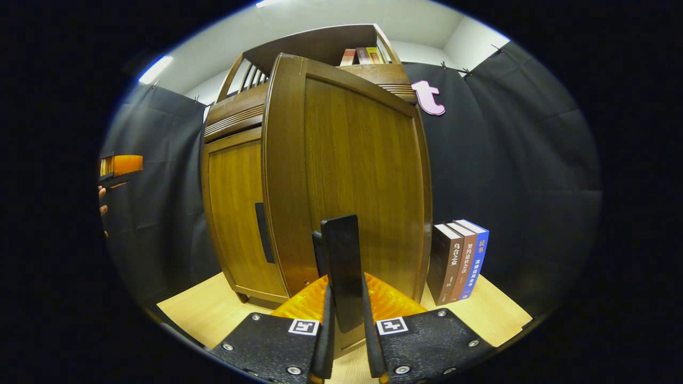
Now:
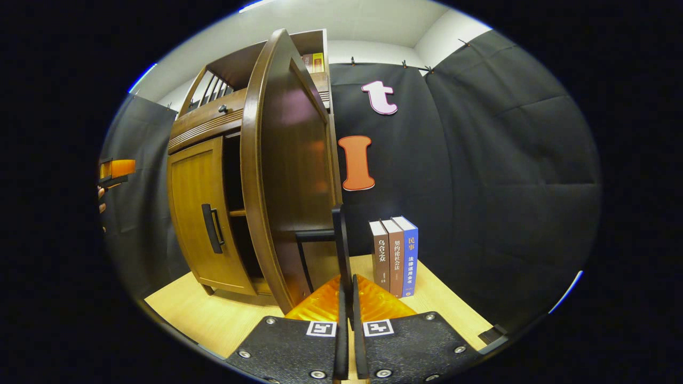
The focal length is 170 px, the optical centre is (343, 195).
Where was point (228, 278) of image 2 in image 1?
[277, 287]
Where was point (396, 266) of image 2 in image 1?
[463, 270]
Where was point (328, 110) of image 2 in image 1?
[412, 102]
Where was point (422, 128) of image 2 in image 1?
[469, 130]
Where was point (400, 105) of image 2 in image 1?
[447, 107]
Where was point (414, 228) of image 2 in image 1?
[485, 231]
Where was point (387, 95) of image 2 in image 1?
[434, 95]
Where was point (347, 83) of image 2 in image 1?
hidden
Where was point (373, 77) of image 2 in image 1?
[418, 76]
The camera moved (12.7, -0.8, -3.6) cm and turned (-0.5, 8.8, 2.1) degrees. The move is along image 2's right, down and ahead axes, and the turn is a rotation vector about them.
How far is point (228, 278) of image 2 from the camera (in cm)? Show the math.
Match in image 1: (277, 287)
Lens distortion: too large to triangulate
Depth ≈ 35.9 cm
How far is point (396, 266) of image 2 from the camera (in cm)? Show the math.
Match in image 1: (463, 270)
Lens distortion: too large to triangulate
Depth ≈ 40.1 cm
